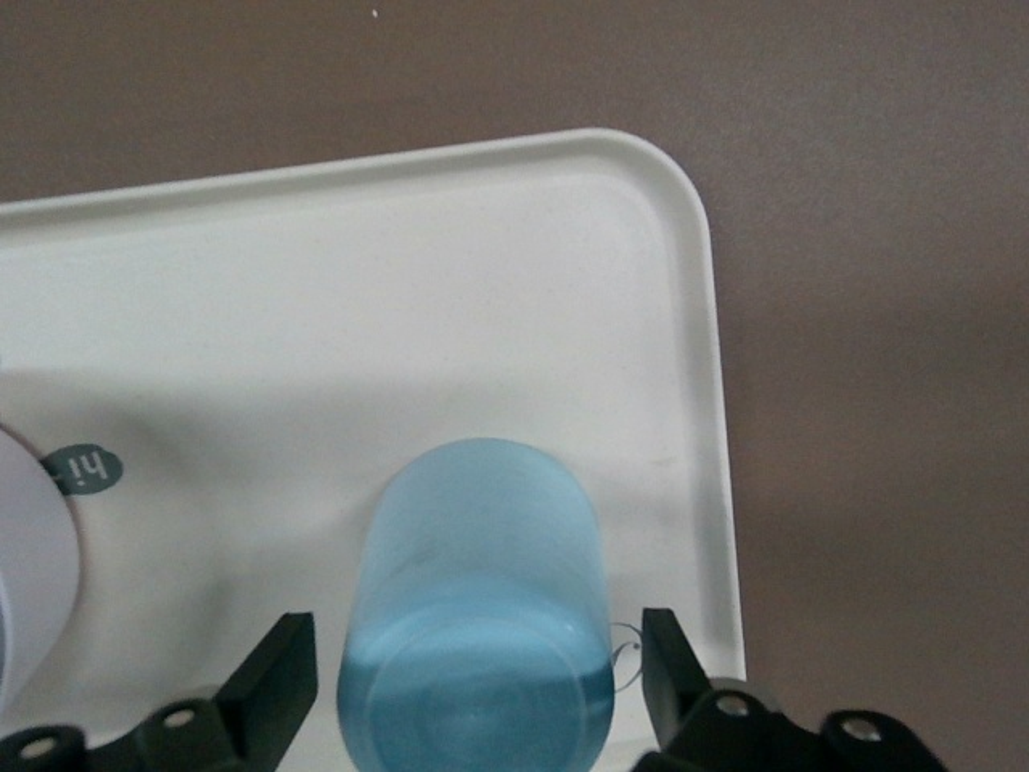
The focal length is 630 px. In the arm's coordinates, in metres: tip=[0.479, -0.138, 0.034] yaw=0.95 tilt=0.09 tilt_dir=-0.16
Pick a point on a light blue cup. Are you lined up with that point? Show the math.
Light blue cup: pixel (476, 658)
Where the gripper would land: (480, 628)
Error right in the image ≈ 0.000 m
Error up in the image ≈ 0.020 m, ignoring height (the point only appears below the landing spot because of the viewpoint)
Image right, in the arm's axes = (cos(yaw), sin(yaw)) = (cos(0.95), sin(0.95)) = (0.582, 0.813)
Image up, in the arm's axes = (-sin(yaw), cos(yaw)) = (-0.813, 0.582)
Move = error right × image right + error up × image up = 0.000 × (0.582, 0.813) + 0.020 × (-0.813, 0.582) = (-0.016, 0.012) m
New position = tip + move = (0.479, -0.138) + (-0.016, 0.012) = (0.463, -0.126) m
Length of the move = √((-0.016)² + 0.012²) = 0.02000 m
Lined up (within 0.02 m)? 0.02000 ≥ 0.02, so no
